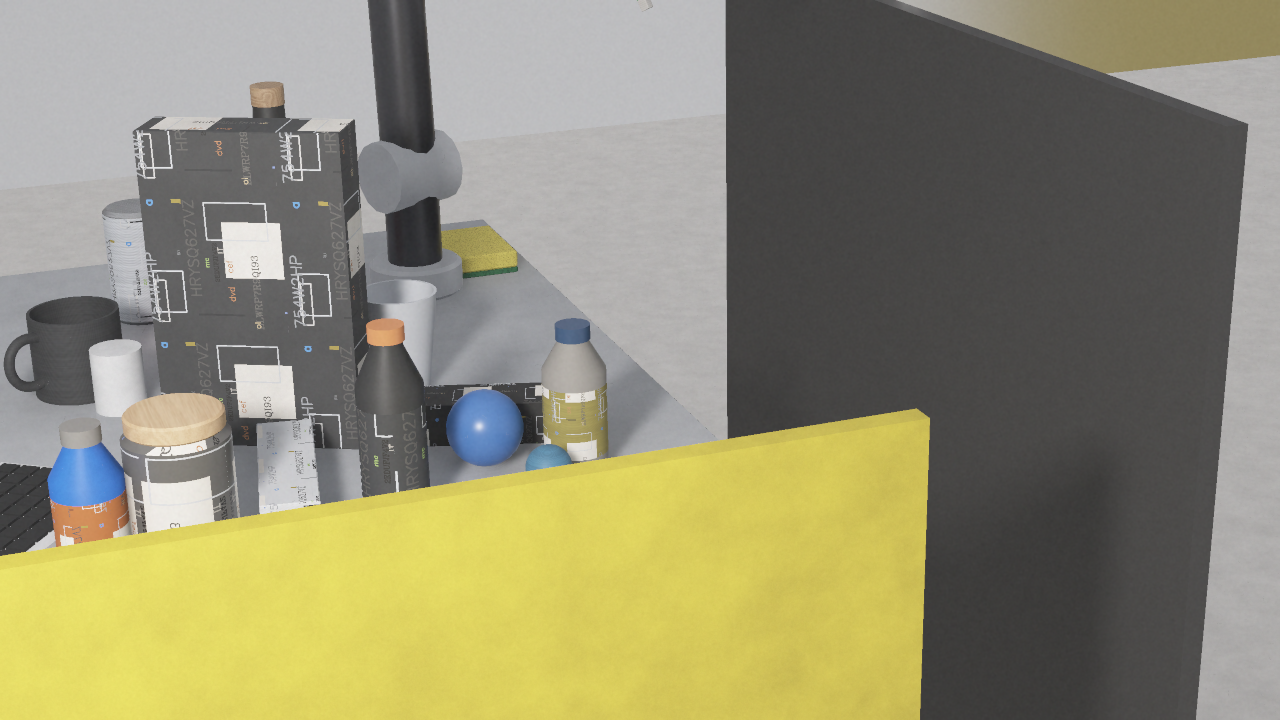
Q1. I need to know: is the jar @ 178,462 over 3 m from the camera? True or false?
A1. false

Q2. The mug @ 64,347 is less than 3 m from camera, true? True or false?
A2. true

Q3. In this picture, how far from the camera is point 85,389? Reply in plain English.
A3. It's 1.89 m away.

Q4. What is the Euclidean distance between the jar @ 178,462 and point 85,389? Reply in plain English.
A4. About 0.44 m, straight-line.

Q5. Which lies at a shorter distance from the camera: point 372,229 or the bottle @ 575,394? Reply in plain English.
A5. The bottle @ 575,394, I think.

